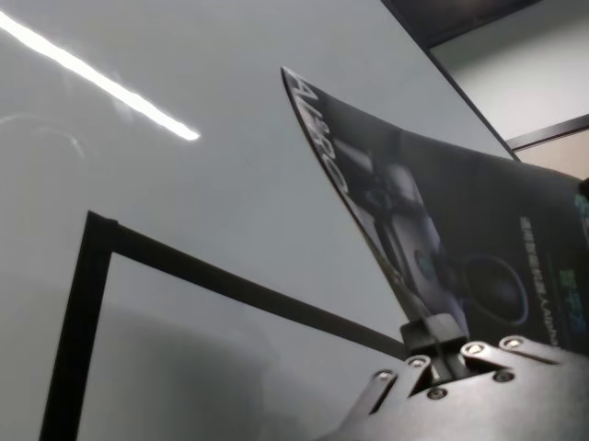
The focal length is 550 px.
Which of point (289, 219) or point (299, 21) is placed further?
point (299, 21)

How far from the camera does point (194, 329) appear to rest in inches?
11.63

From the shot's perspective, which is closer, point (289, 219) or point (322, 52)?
point (289, 219)

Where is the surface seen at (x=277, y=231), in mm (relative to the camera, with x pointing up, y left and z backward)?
(0, 17, -385)

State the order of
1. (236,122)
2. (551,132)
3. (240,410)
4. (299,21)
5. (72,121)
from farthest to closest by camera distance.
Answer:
(551,132) → (299,21) → (236,122) → (240,410) → (72,121)

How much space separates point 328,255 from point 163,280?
0.171 m

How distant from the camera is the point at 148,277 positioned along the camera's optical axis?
0.925 feet

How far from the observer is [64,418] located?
22.4cm

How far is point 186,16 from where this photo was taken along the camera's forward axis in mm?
371

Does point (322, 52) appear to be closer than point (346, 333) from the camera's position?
No

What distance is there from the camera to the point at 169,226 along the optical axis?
304 millimetres

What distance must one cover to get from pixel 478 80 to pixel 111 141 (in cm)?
255.3

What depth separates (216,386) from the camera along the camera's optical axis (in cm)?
29.4

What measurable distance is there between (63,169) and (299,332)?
7.21 inches

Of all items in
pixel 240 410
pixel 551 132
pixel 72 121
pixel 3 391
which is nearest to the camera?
pixel 3 391

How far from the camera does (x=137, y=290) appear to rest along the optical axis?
274 millimetres

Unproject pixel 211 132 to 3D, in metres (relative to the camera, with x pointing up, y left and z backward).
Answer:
(0.064, 0.058, -0.358)

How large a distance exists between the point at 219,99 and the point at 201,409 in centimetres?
20.3

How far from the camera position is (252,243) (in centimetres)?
35.8

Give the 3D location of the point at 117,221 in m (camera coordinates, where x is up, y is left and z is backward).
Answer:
(0.005, 0.092, -0.278)

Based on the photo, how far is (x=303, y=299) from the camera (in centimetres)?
38.6

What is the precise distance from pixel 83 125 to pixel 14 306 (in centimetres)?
10.0

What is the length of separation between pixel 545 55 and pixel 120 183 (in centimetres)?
257.9
